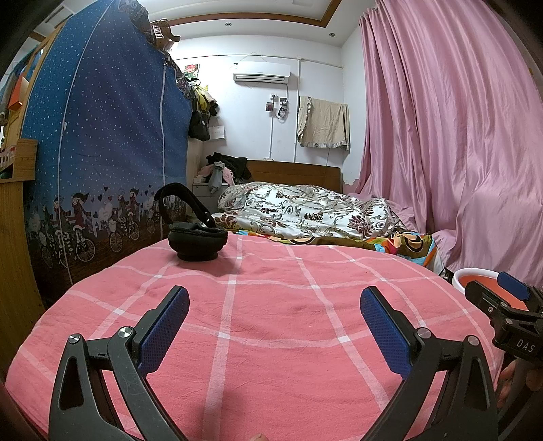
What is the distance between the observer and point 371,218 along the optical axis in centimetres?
115.2

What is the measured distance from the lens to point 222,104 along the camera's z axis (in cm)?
250.8

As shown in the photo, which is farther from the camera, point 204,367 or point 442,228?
point 442,228

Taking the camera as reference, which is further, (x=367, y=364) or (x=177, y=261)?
(x=177, y=261)

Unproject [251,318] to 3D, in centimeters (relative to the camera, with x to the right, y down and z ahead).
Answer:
(-2.0, 8.7, 19.0)

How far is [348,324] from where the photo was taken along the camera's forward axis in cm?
18.2

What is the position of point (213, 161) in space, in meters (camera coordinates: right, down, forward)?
(-0.743, -0.840, 2.450)

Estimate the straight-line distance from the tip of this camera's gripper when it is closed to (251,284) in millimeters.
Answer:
130

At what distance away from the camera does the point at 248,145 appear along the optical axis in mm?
2679

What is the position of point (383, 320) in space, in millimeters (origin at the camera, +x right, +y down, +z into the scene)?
(50, 42, 78)

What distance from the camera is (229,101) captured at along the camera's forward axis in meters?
2.51

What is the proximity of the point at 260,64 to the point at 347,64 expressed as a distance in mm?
1346

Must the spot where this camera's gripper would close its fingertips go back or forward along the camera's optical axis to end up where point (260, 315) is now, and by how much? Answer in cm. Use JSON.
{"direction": "forward", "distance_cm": 6.4}

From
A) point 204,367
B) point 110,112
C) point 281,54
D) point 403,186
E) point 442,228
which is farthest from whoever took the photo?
point 281,54

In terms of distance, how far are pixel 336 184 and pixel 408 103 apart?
66.67 inches

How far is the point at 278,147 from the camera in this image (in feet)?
8.92

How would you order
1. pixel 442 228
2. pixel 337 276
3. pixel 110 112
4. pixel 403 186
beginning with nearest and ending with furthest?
pixel 337 276 → pixel 110 112 → pixel 442 228 → pixel 403 186

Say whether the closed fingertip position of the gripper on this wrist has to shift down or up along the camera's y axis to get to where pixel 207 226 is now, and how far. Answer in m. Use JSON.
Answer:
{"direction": "up", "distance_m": 0.038}

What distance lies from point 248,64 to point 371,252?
10.072ft

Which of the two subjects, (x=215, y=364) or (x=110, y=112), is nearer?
(x=215, y=364)

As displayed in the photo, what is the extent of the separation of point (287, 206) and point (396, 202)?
3.174 feet

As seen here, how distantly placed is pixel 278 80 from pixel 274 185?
1874 mm

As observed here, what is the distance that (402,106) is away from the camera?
1203mm

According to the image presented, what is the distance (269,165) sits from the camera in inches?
106.08

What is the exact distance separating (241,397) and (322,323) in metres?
0.12

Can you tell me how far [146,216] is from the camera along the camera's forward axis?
1028 mm

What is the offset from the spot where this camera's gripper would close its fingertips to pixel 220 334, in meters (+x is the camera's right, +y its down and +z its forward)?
(-0.044, 0.055, 0.026)
